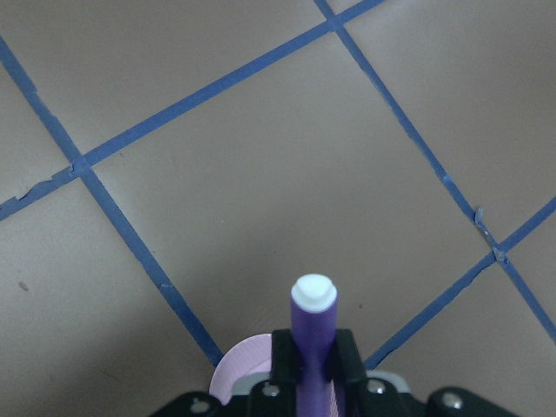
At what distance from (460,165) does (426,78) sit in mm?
84

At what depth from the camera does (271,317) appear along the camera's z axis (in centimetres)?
29.8

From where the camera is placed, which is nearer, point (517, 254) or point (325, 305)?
point (325, 305)

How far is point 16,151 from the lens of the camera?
27.9 centimetres

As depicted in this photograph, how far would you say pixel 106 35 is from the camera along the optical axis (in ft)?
1.002

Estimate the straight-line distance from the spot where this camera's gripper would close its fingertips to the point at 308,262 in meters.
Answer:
0.152

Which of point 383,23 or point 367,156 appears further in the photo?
point 383,23

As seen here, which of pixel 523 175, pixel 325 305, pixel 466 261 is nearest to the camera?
pixel 325 305

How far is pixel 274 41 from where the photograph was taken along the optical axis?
13.17 inches

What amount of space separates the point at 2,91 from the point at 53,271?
133mm

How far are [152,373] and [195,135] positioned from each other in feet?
0.568

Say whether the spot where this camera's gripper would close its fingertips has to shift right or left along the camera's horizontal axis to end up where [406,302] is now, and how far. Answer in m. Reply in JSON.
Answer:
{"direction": "right", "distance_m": 0.088}

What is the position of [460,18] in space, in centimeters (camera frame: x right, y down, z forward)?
(17.0, -18.1, 38.0)

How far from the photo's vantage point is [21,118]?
0.283 metres

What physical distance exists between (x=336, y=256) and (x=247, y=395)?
0.675 ft

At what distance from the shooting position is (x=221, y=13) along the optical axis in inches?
12.93

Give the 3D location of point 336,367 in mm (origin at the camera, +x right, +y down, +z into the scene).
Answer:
(20, 55, 140)

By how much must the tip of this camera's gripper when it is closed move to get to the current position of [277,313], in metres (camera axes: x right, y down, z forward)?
(-0.014, 0.019, 0.139)

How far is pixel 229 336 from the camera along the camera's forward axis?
289 mm

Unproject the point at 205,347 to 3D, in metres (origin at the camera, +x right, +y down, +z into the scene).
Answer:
(-0.053, 0.097, 0.285)

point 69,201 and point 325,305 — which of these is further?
point 69,201

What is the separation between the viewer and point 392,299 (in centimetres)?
32.1

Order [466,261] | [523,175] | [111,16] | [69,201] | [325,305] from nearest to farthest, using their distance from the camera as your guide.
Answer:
[325,305]
[69,201]
[111,16]
[466,261]
[523,175]

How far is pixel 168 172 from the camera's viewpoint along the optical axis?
29.9cm

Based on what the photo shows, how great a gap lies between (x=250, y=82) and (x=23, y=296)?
22.4 centimetres

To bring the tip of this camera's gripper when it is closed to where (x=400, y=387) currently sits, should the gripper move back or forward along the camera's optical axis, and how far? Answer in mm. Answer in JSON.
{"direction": "back", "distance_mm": 43}

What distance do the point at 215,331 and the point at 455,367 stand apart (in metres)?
0.194
